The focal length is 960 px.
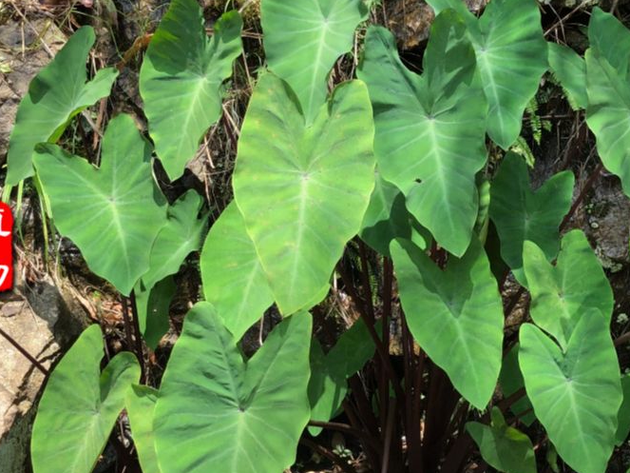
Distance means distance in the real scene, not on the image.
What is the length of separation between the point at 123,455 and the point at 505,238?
1034 mm

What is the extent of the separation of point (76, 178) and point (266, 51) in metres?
0.47

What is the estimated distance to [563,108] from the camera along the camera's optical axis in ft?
7.82

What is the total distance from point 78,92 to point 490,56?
896 millimetres

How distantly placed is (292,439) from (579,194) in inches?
38.5

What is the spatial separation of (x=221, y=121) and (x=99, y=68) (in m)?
0.41

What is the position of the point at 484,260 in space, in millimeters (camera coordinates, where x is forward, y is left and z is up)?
(1677, -300, -42)

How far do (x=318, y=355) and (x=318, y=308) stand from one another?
31cm

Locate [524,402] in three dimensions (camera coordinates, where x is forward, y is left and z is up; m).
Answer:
(2.00, -0.45, -0.35)

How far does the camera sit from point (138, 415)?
68.6 inches

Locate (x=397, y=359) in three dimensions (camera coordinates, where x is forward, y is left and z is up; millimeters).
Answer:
(2375, -207, -307)

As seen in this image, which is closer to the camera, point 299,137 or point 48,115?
point 299,137

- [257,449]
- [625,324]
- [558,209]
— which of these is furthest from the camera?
[625,324]

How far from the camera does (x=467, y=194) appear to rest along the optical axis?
5.33ft

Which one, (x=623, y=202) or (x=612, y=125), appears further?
(x=623, y=202)

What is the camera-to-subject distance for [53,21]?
2.77 meters

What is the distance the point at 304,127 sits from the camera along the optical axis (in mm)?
1678

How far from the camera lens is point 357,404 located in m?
2.12

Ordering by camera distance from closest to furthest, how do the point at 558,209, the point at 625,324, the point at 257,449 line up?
the point at 257,449 → the point at 558,209 → the point at 625,324

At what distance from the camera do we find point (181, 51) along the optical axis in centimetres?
204

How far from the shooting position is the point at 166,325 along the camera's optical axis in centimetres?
219

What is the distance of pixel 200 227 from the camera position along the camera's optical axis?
214 centimetres

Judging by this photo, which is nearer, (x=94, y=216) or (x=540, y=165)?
(x=94, y=216)
